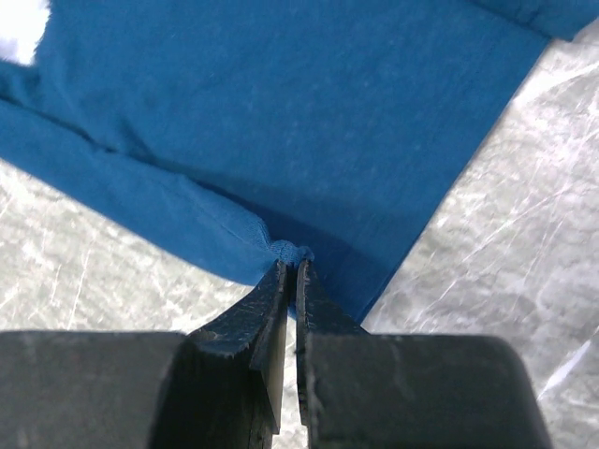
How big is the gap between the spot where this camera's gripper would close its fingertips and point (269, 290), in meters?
0.042

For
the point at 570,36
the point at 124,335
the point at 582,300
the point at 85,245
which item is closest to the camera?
the point at 124,335

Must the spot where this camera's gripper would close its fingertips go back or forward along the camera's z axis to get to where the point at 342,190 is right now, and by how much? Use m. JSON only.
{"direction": "forward", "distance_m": 0.044}

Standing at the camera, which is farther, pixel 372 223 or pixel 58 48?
pixel 58 48

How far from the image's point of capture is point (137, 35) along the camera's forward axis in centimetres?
21.0

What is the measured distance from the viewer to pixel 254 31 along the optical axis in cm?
19.0

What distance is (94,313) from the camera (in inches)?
10.97

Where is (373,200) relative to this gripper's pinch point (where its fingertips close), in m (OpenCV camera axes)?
(0.040, -0.030, 0.040)

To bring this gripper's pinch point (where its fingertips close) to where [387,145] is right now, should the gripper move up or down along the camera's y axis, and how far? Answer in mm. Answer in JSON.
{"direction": "up", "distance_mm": 57}

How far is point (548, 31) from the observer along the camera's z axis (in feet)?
0.487

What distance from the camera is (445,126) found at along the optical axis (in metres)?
0.172

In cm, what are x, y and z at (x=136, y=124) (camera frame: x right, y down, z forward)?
(-10.5, -6.0, 22.4)

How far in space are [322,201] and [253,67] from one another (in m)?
0.080

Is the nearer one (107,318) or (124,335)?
(124,335)

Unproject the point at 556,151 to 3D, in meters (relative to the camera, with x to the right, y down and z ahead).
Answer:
(0.111, -0.032, 0.162)

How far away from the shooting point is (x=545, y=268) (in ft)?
0.570

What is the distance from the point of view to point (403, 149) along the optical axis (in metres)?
0.181

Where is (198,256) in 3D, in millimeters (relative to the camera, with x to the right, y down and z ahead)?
(-67, 21, 228)

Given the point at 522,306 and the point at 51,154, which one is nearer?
the point at 522,306

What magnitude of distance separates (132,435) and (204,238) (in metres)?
0.196

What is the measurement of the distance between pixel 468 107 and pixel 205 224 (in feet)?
0.498

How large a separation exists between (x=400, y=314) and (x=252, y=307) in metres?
0.129

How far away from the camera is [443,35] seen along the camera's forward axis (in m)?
0.164

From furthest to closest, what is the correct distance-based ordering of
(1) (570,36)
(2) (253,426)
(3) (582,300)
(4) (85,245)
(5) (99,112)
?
(4) (85,245) → (5) (99,112) → (3) (582,300) → (1) (570,36) → (2) (253,426)

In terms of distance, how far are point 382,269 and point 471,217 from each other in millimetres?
52

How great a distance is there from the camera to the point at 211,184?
216 mm

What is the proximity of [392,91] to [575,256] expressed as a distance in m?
0.115
